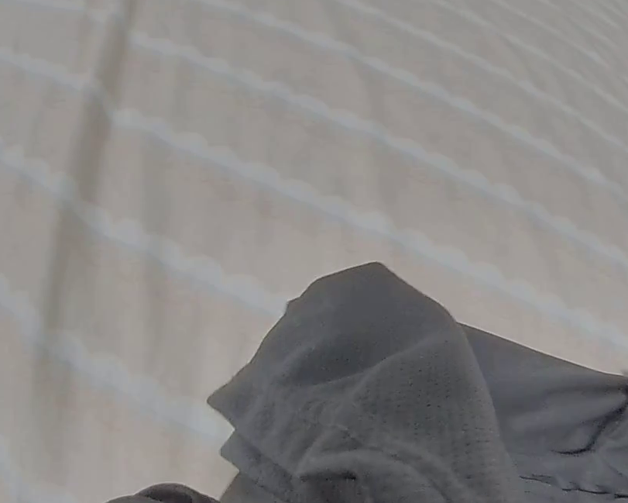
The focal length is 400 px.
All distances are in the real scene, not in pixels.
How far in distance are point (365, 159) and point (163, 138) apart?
14.1cm

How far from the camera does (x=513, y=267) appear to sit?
0.855ft

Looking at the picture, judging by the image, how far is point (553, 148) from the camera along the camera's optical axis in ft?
1.049

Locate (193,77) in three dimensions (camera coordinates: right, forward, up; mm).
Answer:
(-98, 312, 132)

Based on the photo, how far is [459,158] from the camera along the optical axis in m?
0.300

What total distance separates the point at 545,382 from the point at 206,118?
0.276 m

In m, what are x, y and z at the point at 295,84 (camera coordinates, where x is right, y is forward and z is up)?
(-0.019, 0.317, 0.130)

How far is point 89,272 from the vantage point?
0.779 feet

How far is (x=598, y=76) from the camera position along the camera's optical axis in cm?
39.1

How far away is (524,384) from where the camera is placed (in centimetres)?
15.5

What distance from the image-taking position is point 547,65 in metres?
0.380

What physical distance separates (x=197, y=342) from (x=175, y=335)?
0.50 inches

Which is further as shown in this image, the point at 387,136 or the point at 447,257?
the point at 387,136

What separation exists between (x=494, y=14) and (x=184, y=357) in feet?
1.562

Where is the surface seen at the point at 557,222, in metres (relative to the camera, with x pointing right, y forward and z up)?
(0.192, 0.282, 0.027)

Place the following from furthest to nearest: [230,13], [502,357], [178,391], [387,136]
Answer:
[230,13] > [387,136] > [178,391] > [502,357]

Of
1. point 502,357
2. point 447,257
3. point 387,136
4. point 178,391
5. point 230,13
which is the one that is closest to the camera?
point 502,357

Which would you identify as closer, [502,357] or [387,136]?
[502,357]

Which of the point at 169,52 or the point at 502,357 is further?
the point at 169,52

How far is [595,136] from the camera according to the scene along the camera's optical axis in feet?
1.104

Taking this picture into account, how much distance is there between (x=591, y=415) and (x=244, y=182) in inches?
9.99

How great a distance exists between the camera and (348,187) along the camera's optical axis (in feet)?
0.913

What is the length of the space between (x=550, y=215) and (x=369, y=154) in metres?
0.153
